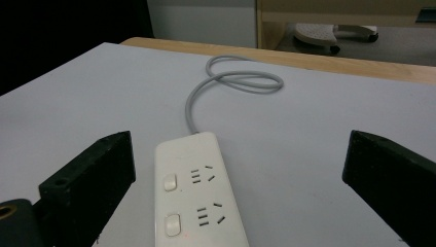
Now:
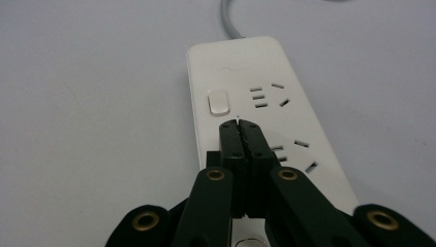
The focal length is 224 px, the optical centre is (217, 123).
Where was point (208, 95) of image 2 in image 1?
[164, 178]
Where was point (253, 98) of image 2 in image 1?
[192, 177]
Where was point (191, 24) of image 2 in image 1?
[165, 122]
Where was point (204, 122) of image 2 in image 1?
[160, 197]
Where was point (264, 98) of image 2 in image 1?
[199, 176]
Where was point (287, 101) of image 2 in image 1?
[213, 177]
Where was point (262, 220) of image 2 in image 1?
out of view
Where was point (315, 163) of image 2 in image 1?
[224, 216]
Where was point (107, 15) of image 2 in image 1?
[108, 121]
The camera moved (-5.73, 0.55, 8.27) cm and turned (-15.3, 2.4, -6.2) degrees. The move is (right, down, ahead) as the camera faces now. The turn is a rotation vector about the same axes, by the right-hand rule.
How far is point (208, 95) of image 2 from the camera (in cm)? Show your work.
Same point in image 1: (164, 178)
Lens distortion: small
With the camera's turn undone = (164, 178) rotated by (15.3, -2.4, 6.2) degrees = (153, 111)
Parallax in x = 153 - 208 = -55 px
Pixels from centre = 153 - 217 = -64 px
Depth = (focal length * move right - pixels from centre * move ahead) / parallax = (224 * (-5.73) - (-64) * 8.27) / (-55) = (-1283.52 - (-529.28)) / (-55) = -754.24 / (-55) = 13.7 cm
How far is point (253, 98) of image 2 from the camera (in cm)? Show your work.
Same point in image 1: (192, 177)
Lens distortion: small
With the camera's turn undone = (192, 177) rotated by (15.3, -2.4, 6.2) degrees = (181, 113)
Parallax in x = 181 - 253 = -72 px
Pixels from centre = 181 - 217 = -36 px
Depth = (focal length * move right - pixels from centre * move ahead) / parallax = (224 * (-5.73) - (-36) * 8.27) / (-72) = (-1283.52 - (-297.72)) / (-72) = -985.8 / (-72) = 13.7 cm
